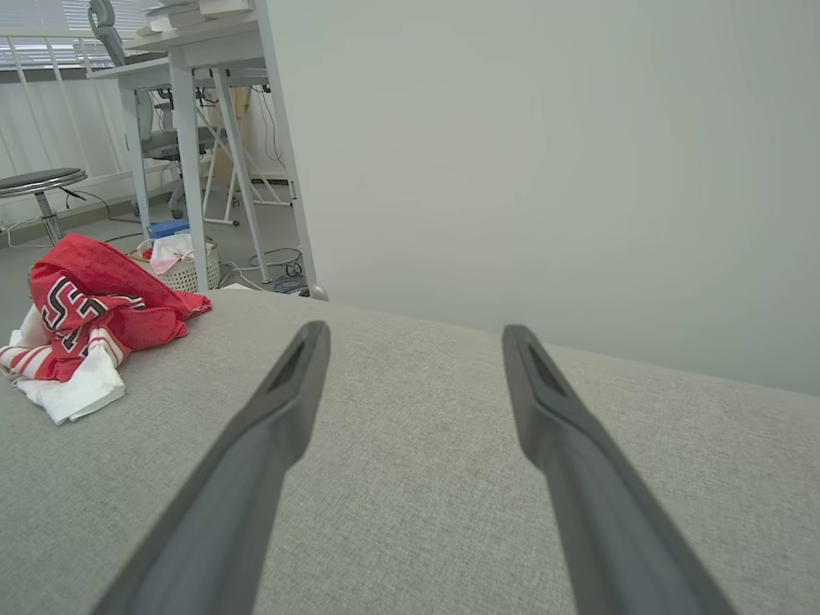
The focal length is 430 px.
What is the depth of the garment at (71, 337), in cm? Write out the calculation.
Real size ≈ 16.2 cm
Opposite edges: (21, 388), (141, 268)
Size in the image = √((141 - 21)² + (388 - 268)²) = 170 px
Distance from the camera = focal length · real size / size in the image = 430 · 16.2 / 170 = 41.0 cm
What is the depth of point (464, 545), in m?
0.228
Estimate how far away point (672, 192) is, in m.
0.499
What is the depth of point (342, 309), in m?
0.537
